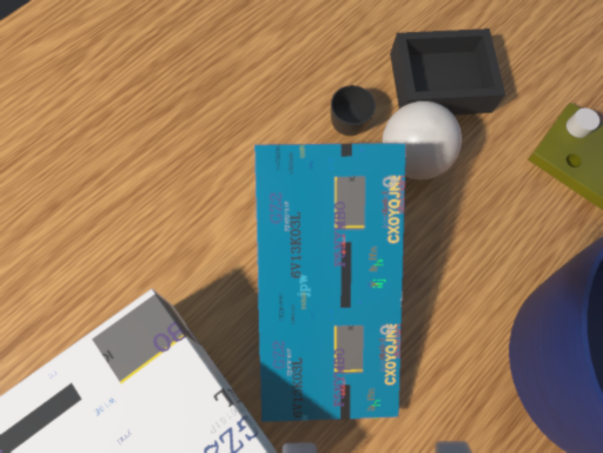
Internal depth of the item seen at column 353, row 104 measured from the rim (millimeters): 21
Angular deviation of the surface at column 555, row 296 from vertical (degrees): 6
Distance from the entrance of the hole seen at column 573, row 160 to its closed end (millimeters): 9
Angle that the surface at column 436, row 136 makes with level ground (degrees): 22
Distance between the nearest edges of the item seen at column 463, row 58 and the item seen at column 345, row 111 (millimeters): 24
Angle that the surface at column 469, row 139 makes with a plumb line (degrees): 90
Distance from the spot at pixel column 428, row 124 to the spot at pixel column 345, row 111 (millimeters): 84
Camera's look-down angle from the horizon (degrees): 72
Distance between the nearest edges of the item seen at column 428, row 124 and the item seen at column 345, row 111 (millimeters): 14
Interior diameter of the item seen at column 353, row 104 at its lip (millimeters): 32
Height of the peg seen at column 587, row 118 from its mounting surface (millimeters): 13
